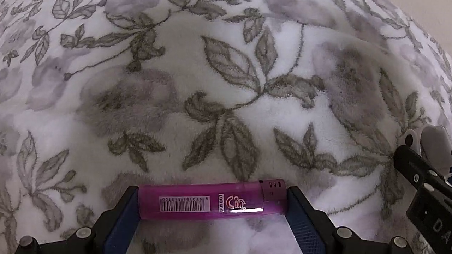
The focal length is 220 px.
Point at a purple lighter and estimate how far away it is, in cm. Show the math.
Position in the image: (186, 202)
Edges: (211, 184), (213, 219)
Size in the image = sqrt((213 - 211)**2 + (219 - 184)**2) = 35 px
Actual size ~ 1.8 cm
Distance = focal length * actual size / size in the image = 220 * 1.8 / 35 = 11.3 cm
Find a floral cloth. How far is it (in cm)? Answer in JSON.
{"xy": [158, 55], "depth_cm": 14.4}
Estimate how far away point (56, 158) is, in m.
0.122
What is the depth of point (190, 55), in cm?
14.4
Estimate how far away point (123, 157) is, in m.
0.123
